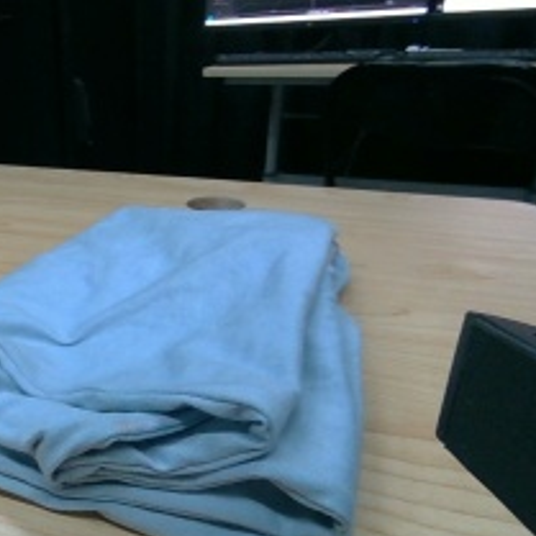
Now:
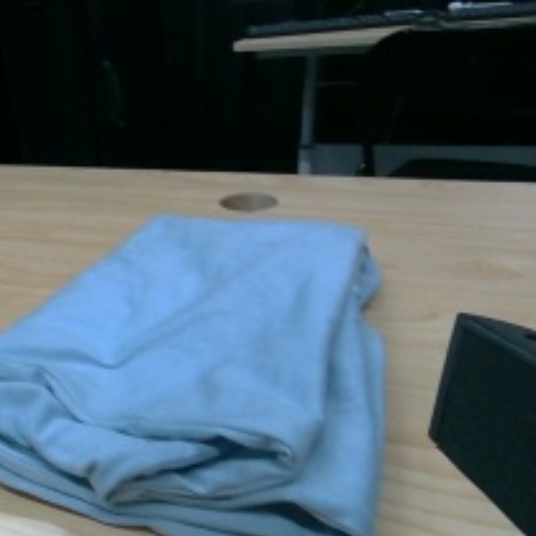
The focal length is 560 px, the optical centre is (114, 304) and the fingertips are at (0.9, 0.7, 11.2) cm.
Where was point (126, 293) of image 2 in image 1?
[87, 273]
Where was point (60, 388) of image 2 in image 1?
[7, 358]
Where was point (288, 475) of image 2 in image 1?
[262, 448]
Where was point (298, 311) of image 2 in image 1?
[272, 286]
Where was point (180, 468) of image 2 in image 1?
[139, 440]
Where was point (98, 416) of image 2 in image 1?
[49, 390]
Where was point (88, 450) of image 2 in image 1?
[35, 421]
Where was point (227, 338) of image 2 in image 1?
[194, 315]
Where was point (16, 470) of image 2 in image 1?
out of view
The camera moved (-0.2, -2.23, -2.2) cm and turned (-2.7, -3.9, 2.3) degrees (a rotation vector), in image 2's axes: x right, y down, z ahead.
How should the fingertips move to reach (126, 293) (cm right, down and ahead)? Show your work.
Same point in image 1: (87, 273)
Lens distortion: small
Without the rotation = (87, 273) rotated by (2.7, 3.9, -2.3) degrees = (123, 247)
Parallax in y = 247 − 293 = -46 px
Pixels from centre = 247 − 304 = -57 px
Depth = (focal length × move down − pixels from centre × move ahead) ÷ parallax = (560 × (-2.23) − (-57) × (-2.2)) ÷ (-46) = (-1248.8 − 125.4) ÷ (-46) = -1374.2 ÷ (-46) = 29.9 cm
Right of the camera = (x − centre x) × depth ÷ focal length = (126 − 114) × 29.9 ÷ 560 = 0.6 cm
Down from the camera = (y − centre y) × depth ÷ focal length = (293 − 304) × 29.9 ÷ 560 = -0.6 cm
Offset = (right, down, depth) − fingertips = (0.6, -0.6, 29.9) − (0.9, 0.7, 11.2) = (-0.3, -1.3, 18.7) cm
Between the fingers? no
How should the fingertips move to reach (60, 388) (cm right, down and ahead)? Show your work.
Same point in image 1: (7, 358)
Lens distortion: small
Without the rotation = (7, 358) rotated by (2.7, 3.9, -2.3) degrees = (48, 334)
Parallax in y = 334 − 388 = -54 px
Pixels from centre = 334 − 304 = 30 px
Depth = (focal length × move down − pixels from centre × move ahead) ÷ parallax = (560 × (-2.23) − 30 × (-2.2)) ÷ (-54) = (-1248.8 − (-66)) ÷ (-54) = -1182.8 ÷ (-54) = 21.9 cm
Right of the camera = (x − centre x) × depth ÷ focal length = (60 − 114) × 21.9 ÷ 560 = -2.1 cm
Down from the camera = (y − centre y) × depth ÷ focal length = (388 − 304) × 21.9 ÷ 560 = 3.3 cm
Offset = (right, down, depth) − fingertips = (-2.1, 3.3, 21.9) − (0.9, 0.7, 11.2) = (-3.0, 2.6, 10.7) cm
Between the fingers? no
